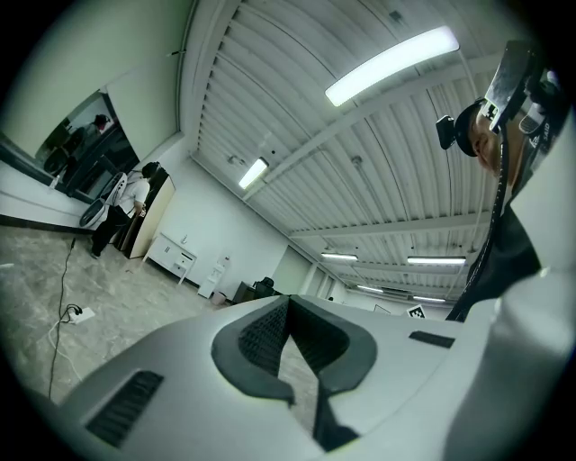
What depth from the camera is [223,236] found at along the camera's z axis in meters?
3.71

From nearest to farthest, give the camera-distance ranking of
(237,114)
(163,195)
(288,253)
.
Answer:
(237,114) < (163,195) < (288,253)

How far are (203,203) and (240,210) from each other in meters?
1.11

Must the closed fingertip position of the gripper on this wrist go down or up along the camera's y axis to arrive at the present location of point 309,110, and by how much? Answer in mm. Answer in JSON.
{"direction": "up", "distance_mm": 1548}

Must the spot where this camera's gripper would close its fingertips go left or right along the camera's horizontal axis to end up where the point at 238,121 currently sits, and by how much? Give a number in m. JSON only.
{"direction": "left", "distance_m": 0.861}

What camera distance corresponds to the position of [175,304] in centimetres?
168.8

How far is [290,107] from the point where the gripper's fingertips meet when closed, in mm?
2104

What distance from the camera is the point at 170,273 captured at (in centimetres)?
275.3

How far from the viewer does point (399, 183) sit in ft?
5.23

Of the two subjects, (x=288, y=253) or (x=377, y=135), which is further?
(x=288, y=253)

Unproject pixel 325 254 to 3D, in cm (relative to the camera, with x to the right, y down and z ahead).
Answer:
(121.6, 79.0, 429.1)

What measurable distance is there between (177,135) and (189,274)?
338.2 cm

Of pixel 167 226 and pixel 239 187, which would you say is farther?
pixel 239 187

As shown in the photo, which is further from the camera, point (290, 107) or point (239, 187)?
point (239, 187)

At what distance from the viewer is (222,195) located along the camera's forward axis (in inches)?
148.60

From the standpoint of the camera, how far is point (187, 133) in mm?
2214

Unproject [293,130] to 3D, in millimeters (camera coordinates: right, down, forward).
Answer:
(85, -1433, 1690)

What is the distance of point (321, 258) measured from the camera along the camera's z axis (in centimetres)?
553.0

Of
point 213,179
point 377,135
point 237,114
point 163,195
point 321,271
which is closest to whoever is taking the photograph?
point 377,135

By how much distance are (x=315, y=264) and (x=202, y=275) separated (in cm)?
433.7

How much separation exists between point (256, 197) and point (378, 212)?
10.350 feet

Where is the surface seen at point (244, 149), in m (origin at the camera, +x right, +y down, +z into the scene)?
(-0.880, -1.625, 2.453)

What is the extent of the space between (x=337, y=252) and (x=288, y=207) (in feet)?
7.91

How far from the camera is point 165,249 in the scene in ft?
7.96

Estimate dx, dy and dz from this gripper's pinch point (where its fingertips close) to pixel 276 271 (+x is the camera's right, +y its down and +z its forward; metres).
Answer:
(-0.409, 1.441, 4.660)

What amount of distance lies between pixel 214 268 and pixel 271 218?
2302 millimetres

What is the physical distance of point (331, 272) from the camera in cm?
604.0
